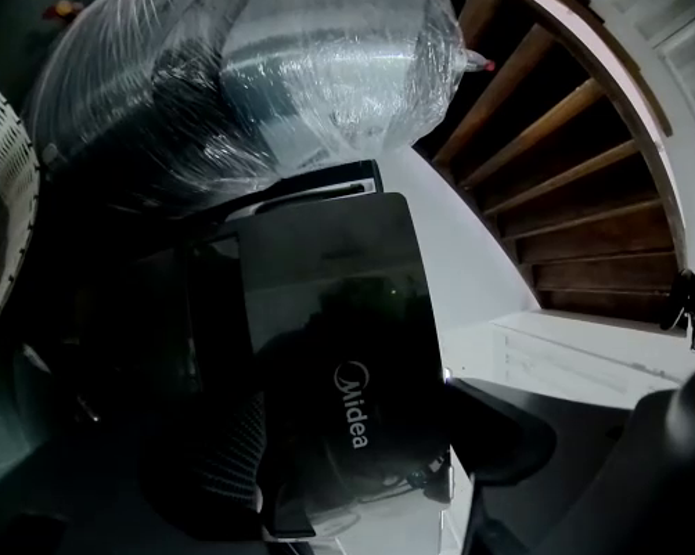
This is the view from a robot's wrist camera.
**Question:** Camera-to-spot at <256, 132> range? A rough figure will do. Spell it out.
**Answer:** Thirteen inches

**Question:** How far back from the lens is the spot at <399, 157>? A rough figure will do. Spell it out.
**Answer:** Fifty-eight inches

**Question:** Can you tell how far the spot at <481, 341> is from the camera? A rough figure will do. Spell it out.
**Answer:** Ninety-three inches

**Question:** The spot at <547, 215> vs the spot at <270, 100>: is the first one nearer the camera? Write 1 for yes and 0 for no.
**Answer:** 0

